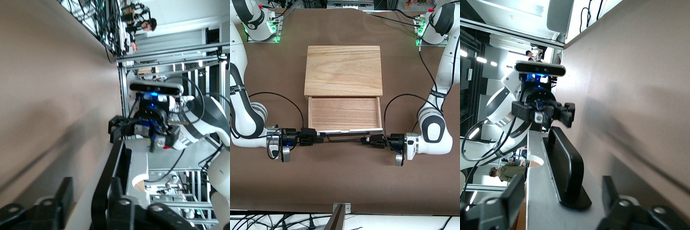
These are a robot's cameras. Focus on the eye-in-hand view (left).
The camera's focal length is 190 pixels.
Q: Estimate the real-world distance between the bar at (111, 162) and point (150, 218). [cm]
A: About 8.7 cm apart.
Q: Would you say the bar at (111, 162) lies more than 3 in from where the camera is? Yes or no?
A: yes
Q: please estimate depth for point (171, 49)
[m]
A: Somewhere near 1.435 m.
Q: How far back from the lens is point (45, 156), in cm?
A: Point (45, 156) sits about 34.7 cm away.
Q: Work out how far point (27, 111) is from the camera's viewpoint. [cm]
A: Looks like 30.2 cm.
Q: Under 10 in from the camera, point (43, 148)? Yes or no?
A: no
